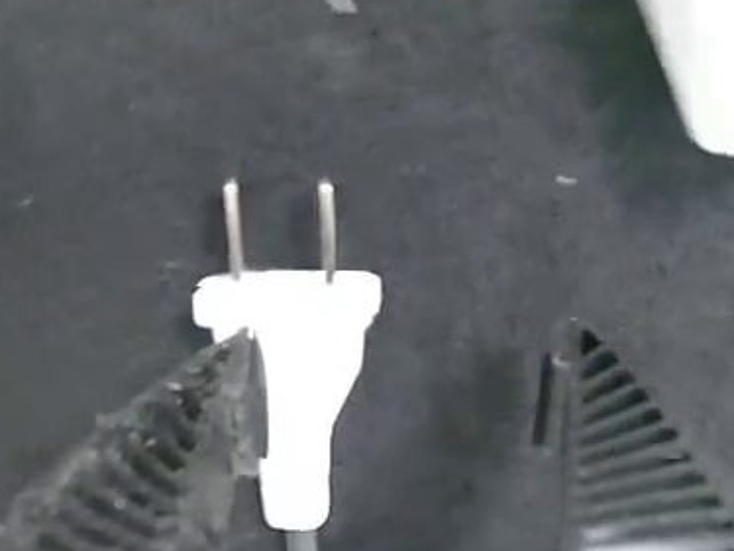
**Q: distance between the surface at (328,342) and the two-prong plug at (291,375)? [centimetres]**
0.7 centimetres.

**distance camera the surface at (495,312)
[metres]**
0.129 metres.

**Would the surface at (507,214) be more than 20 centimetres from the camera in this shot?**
No.

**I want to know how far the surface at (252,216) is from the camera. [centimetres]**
12.1 centimetres.

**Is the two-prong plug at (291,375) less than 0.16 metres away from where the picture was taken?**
Yes.

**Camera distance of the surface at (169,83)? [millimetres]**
115 millimetres.

